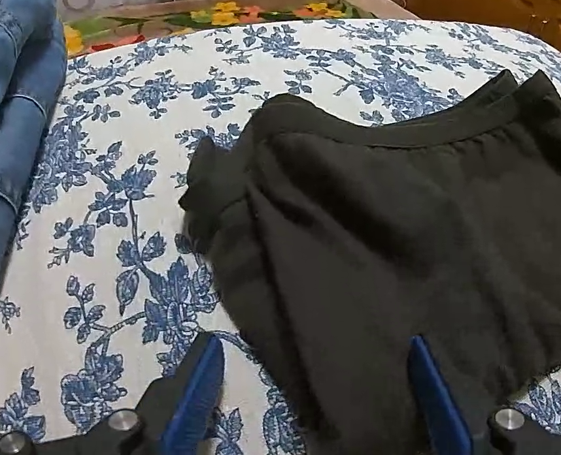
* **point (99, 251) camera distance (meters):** 0.162
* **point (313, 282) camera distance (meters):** 0.127
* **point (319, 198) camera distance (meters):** 0.142
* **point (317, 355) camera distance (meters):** 0.113
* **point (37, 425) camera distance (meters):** 0.110
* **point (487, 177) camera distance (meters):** 0.173
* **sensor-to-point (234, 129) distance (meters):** 0.219
